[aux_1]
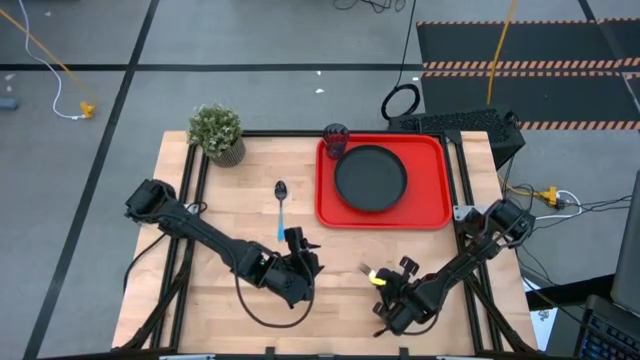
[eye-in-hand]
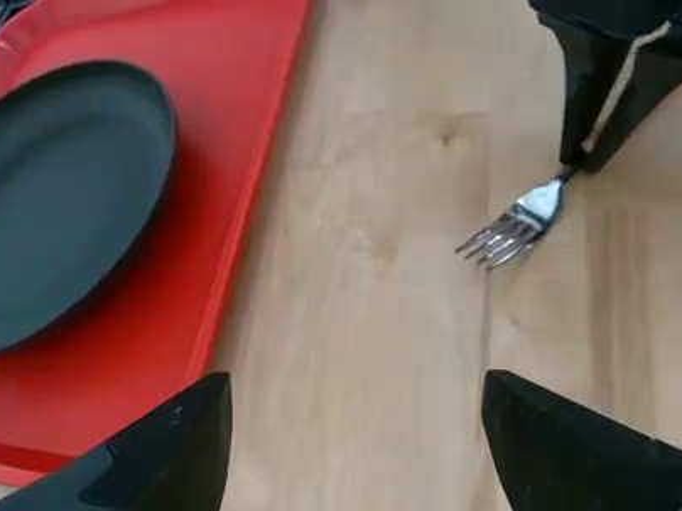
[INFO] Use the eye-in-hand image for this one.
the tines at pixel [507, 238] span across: 0.9 inches
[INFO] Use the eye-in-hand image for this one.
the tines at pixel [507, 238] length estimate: 2.3 inches
